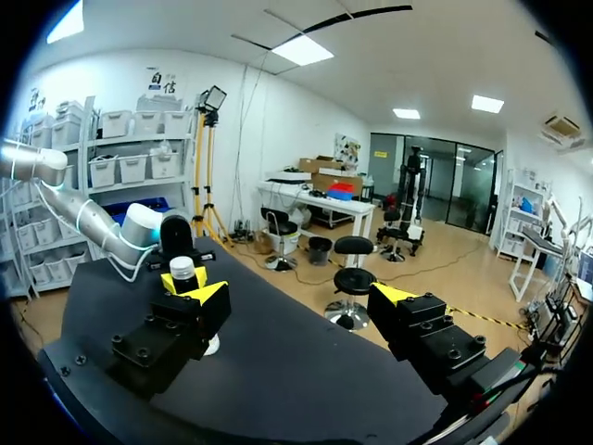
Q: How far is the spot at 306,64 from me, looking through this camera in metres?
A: 2.15 metres or so.
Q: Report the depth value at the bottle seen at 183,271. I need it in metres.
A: 0.25 metres from the camera.
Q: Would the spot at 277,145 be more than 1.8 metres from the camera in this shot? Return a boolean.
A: true
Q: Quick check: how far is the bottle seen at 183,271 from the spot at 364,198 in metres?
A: They're about 4.32 metres apart.
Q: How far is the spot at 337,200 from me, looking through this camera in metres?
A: Maybe 2.04 metres.
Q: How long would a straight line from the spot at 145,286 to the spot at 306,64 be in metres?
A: Approximately 3.07 metres.
